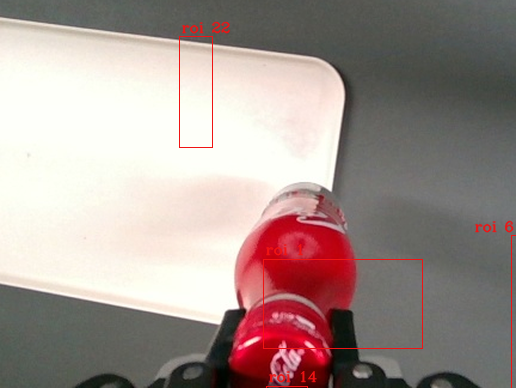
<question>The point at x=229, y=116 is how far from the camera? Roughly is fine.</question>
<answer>0.43 m</answer>
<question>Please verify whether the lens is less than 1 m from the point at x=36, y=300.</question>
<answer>yes</answer>
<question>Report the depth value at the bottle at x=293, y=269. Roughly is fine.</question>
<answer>0.16 m</answer>
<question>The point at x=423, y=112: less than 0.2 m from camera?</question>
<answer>no</answer>
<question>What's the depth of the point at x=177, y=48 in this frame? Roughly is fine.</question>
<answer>0.43 m</answer>
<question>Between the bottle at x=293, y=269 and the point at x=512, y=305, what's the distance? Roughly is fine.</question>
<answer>0.35 m</answer>
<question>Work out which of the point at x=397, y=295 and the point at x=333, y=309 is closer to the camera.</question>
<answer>the point at x=333, y=309</answer>
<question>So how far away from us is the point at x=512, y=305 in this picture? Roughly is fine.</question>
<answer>0.41 m</answer>
